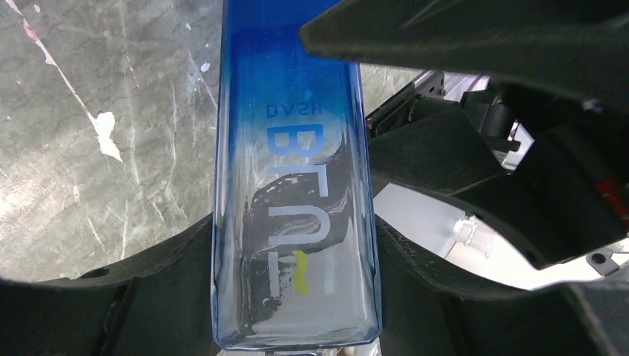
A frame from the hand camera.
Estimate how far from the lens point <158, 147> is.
approximately 230 millimetres

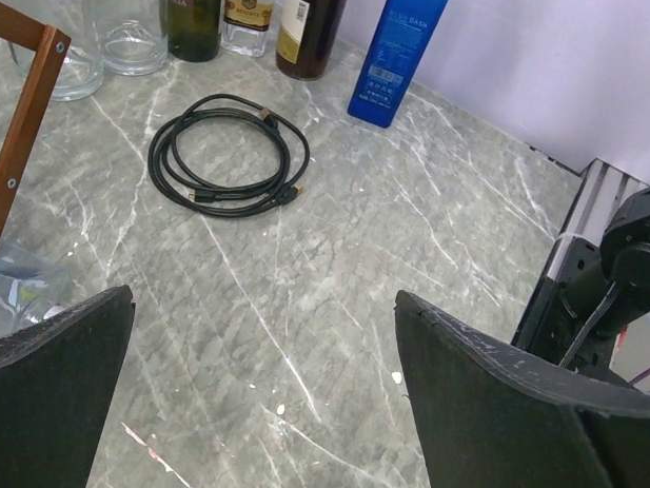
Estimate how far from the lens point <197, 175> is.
approximately 473 millimetres

